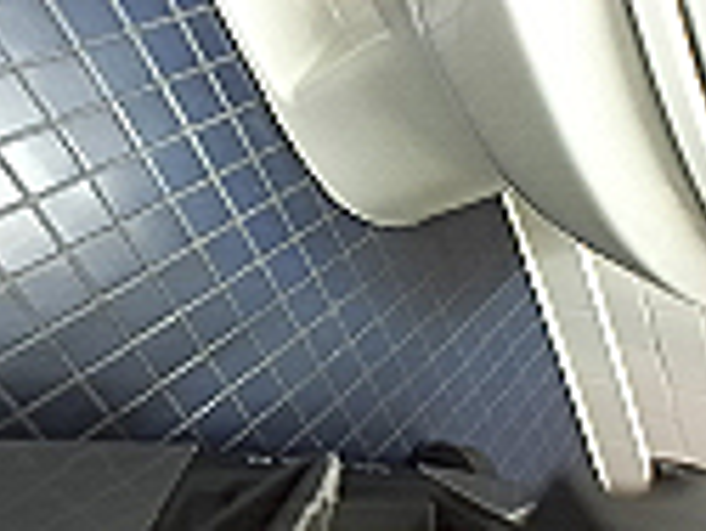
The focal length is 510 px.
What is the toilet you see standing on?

The toilet is standing on the tiled floor.

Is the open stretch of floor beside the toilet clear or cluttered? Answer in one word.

Clear

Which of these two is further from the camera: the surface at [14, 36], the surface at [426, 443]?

The surface at [426, 443].

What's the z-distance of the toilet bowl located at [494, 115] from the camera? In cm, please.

31.5 cm.

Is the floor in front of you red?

No, the floor is blue.

